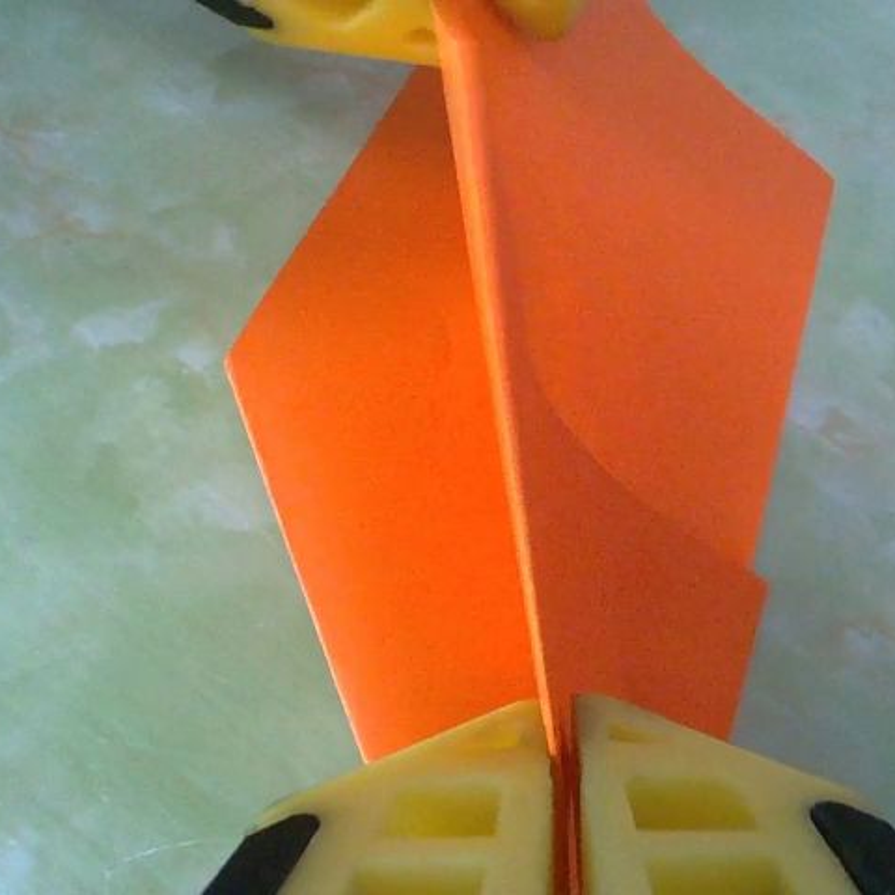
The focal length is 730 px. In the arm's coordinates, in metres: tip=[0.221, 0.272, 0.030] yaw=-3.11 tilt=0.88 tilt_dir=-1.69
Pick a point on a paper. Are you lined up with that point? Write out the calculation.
Paper: pixel (584, 373)
Going straight down, the gripper lands at: (542, 741)
Error right in the image ≈ 0.007 m
Error up in the image ≈ 0.062 m
Image right, in the arm's axes = (cos(yaw), sin(yaw)) = (cos(-3.11), sin(-3.11)) = (-1.000, -0.032)
Image up, in the arm's axes = (-sin(yaw), cos(yaw)) = (0.032, -1.000)
Move = error right × image right + error up × image up = 0.007 × (-1.000, -0.032) + 0.062 × (0.032, -1.000) = (-0.005, -0.062) m
Goal = tip + move = (0.221, 0.272) + (-0.005, -0.062) = (0.216, 0.210) m
Distance to move = √((-0.005)² + (-0.062)²) = 0.062 m
Lined up (within 0.02 m)? 0.062 ≥ 0.02, so no
